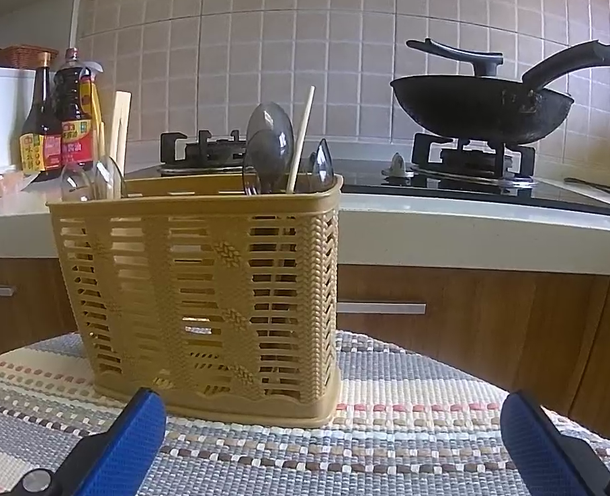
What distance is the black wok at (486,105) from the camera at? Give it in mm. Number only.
515
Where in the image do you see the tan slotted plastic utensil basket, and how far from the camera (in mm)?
(211,296), 222 millimeters
